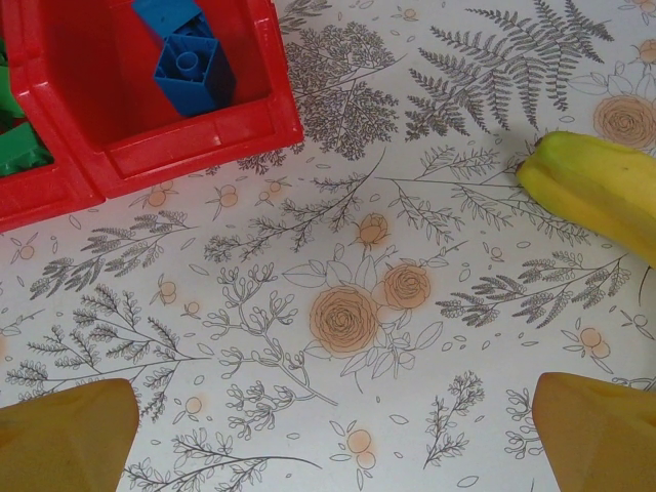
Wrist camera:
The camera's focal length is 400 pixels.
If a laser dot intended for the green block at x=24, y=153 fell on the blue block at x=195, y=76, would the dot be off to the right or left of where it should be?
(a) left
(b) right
b
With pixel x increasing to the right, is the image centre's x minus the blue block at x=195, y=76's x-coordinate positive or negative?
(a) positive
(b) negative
a
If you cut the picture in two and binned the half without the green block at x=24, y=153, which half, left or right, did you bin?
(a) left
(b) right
b
